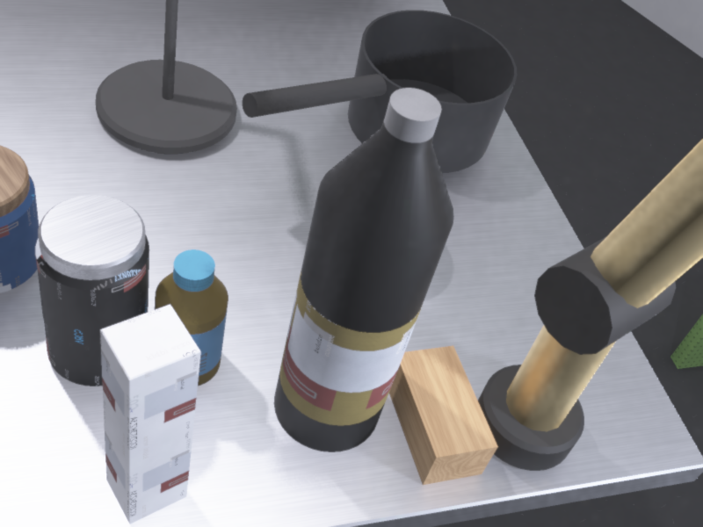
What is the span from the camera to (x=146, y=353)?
507 mm

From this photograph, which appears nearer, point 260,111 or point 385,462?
point 385,462

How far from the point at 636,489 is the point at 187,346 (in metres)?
0.440

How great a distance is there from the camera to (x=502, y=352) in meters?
0.795

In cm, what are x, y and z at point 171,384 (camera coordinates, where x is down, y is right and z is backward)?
(7.2, -10.7, -52.2)

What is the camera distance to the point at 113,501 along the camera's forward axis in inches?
24.94

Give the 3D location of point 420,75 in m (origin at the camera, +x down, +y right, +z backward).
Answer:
(-0.224, 0.082, -1.047)

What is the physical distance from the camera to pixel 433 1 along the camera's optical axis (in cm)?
119.3

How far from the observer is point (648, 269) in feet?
1.800

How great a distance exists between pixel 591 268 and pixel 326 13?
660 mm

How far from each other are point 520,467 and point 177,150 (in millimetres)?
454

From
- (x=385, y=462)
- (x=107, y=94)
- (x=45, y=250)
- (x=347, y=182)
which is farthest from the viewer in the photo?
(x=107, y=94)

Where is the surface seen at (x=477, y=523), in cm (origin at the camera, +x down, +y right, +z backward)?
(51.1, 24.7, -172.0)

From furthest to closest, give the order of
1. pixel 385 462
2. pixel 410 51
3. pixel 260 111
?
pixel 410 51 → pixel 260 111 → pixel 385 462

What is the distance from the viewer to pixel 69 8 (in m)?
1.028

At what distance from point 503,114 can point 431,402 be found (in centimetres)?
47.0

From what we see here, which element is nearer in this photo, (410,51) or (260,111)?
(260,111)

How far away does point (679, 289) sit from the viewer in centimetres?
228.3

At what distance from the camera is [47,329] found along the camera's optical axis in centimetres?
65.8

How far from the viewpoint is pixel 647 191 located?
2539mm

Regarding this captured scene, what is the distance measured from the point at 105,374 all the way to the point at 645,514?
5.062ft

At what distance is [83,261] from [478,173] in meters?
0.498
